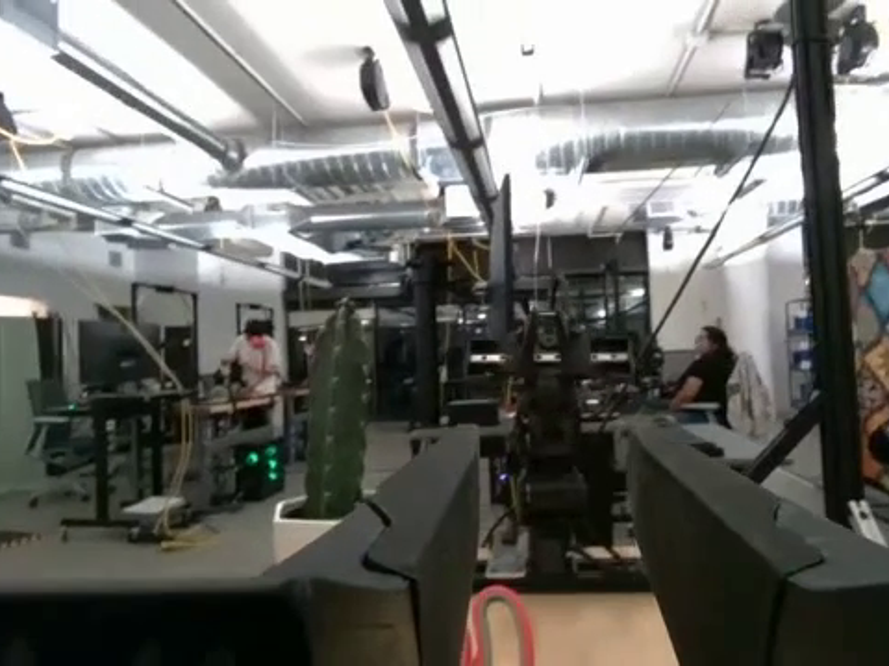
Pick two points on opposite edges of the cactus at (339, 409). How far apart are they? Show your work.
True size ~ 6.5 cm
Opposite edges: (310, 408), (367, 411)
Size in pixels = sqrt((367 - 310)**2 + (411 - 408)**2) = 57 px
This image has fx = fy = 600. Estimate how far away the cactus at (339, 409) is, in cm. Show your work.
Distance = focal length * true size / size in pixels = 600 * 6.5 / 57 = 68.4 cm
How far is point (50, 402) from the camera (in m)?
5.11
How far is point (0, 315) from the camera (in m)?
5.05
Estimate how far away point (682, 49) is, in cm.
386.2
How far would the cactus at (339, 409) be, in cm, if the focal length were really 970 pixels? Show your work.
Distance = focal length * true size / size in pixels = 970 * 6.5 / 57 = 110.6 cm
